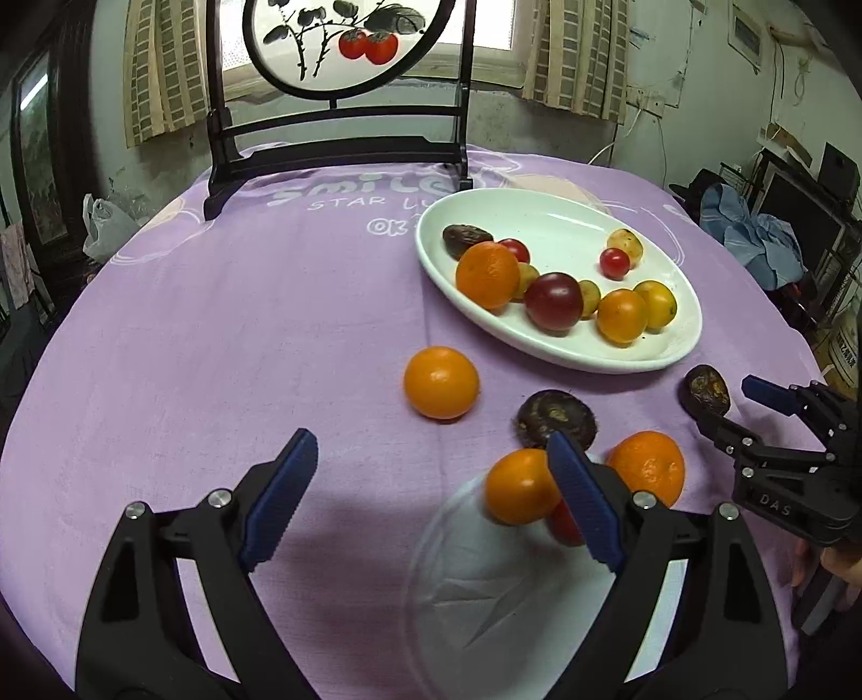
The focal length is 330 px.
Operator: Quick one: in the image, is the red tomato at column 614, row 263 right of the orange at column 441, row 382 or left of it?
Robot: right
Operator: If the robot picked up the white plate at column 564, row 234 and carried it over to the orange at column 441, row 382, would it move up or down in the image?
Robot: down
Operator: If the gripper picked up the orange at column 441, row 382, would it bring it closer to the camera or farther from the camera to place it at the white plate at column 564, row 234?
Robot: farther
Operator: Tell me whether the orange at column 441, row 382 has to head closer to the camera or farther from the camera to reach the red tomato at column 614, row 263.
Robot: farther
